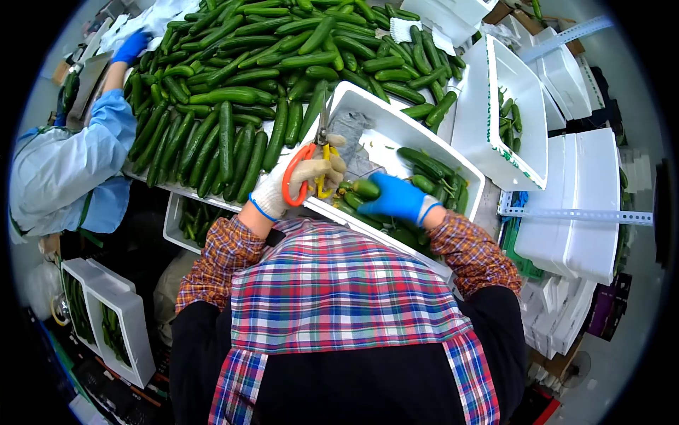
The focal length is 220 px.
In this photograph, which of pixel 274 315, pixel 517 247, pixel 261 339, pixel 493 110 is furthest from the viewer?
pixel 517 247

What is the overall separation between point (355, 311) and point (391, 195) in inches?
10.09

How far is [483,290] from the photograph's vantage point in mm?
272

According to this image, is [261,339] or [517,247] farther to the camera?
[517,247]

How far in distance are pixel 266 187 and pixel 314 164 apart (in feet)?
0.270

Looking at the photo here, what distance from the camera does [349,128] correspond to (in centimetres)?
44.0

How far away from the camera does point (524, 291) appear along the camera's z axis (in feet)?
3.095

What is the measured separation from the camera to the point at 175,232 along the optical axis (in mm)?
865

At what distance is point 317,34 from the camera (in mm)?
384

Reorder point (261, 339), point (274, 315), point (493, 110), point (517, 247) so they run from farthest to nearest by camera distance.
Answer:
point (517, 247)
point (493, 110)
point (274, 315)
point (261, 339)

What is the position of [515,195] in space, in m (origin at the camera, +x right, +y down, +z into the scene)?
(0.617, -0.064, 0.577)

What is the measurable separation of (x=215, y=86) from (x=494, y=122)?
683 mm

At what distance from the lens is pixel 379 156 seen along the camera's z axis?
0.522 meters

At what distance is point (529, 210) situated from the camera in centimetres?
50.0

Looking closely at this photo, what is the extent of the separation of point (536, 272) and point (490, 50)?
0.881 meters

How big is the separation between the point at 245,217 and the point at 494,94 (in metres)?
0.634

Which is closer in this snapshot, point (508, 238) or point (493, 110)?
point (493, 110)

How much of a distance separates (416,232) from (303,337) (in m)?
0.369

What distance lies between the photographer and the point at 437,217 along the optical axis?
1.132 feet

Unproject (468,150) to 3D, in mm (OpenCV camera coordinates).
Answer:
(349, -173, 496)

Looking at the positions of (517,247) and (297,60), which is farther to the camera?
(517,247)

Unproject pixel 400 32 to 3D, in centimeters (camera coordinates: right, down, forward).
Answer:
(18.5, -55.0, 46.6)

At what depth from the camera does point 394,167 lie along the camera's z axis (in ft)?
1.732
